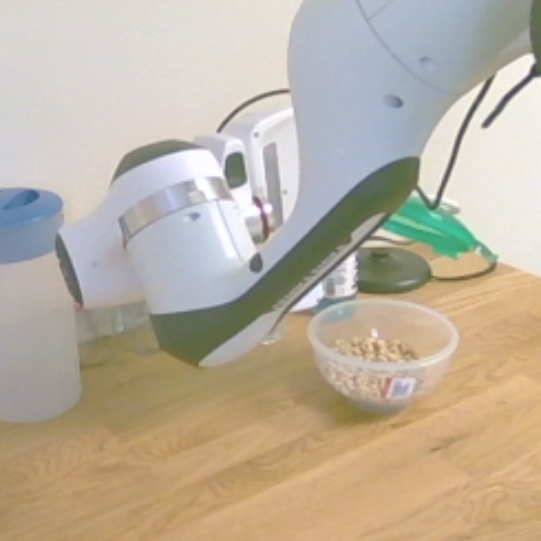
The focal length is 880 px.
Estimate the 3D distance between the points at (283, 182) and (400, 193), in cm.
28.1
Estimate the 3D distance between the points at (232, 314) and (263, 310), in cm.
2.3
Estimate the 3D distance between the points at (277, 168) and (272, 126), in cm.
4.1
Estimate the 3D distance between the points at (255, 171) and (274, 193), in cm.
4.2
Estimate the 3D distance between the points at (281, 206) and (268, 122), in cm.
8.2
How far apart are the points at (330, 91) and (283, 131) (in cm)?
29.5
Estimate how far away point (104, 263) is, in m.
0.724
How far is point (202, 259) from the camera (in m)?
0.656
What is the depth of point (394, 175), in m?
0.533
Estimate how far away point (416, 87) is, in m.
0.492
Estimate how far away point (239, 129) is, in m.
0.799
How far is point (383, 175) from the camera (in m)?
0.531
